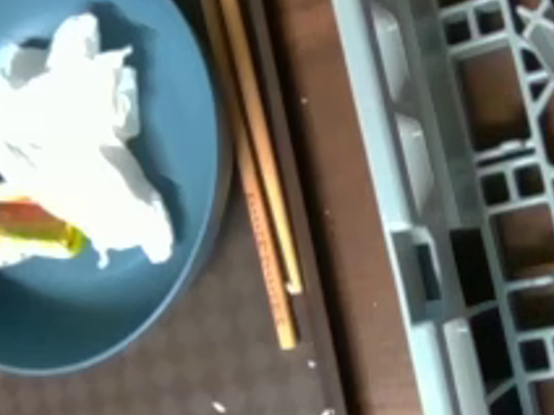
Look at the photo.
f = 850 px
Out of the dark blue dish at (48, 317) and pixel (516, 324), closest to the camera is pixel (516, 324).
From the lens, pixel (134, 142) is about 0.421 m away.
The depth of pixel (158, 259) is 0.407 m.
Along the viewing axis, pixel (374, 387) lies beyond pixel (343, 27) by 0.095 m.
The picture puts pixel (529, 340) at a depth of 0.329 m.
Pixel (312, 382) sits 0.381 m from the camera.
